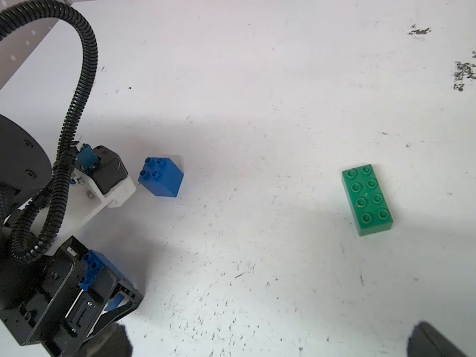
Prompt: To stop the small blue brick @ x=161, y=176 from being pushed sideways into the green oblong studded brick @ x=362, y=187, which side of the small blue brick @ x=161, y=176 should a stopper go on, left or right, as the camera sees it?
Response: right

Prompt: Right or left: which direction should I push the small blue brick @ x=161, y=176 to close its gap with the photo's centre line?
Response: right

